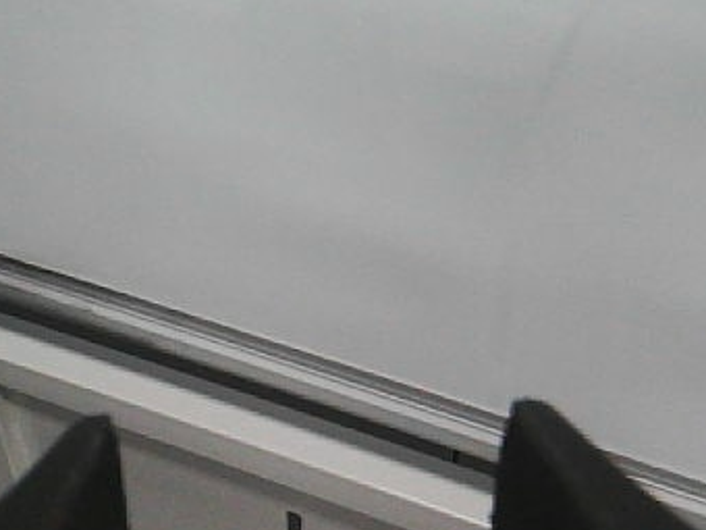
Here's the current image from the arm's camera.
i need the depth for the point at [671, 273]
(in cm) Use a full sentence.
From the viewpoint of this photo, the point at [671, 273] is 25.5 cm away.
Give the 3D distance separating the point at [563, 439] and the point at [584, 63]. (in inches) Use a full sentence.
The distance from the point at [563, 439] to the point at [584, 63] is 5.5 in.
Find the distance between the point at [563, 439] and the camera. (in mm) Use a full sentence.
The point at [563, 439] has a depth from the camera of 104 mm.
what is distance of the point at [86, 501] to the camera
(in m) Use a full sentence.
Relative to the camera, the point at [86, 501] sits at a depth of 0.097 m.
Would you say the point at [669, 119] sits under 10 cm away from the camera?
no
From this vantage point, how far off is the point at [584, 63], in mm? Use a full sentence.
The range from the camera to the point at [584, 63] is 226 mm.
